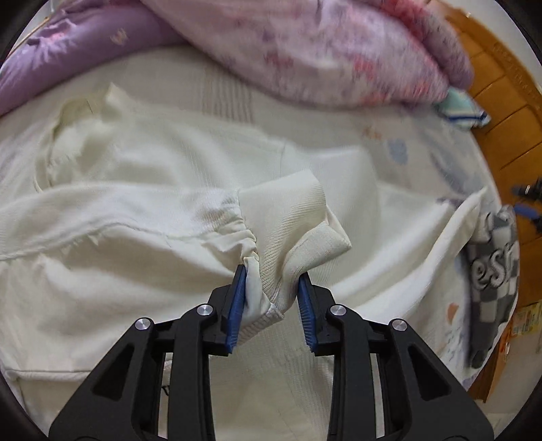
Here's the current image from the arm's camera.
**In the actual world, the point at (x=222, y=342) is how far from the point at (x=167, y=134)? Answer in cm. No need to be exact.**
about 16cm

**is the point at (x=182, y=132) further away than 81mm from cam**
yes

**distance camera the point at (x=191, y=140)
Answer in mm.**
about 153mm

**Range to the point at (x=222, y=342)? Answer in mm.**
about 65mm

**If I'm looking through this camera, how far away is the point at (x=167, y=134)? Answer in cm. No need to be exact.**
about 15cm

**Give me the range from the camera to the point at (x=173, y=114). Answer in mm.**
about 155mm

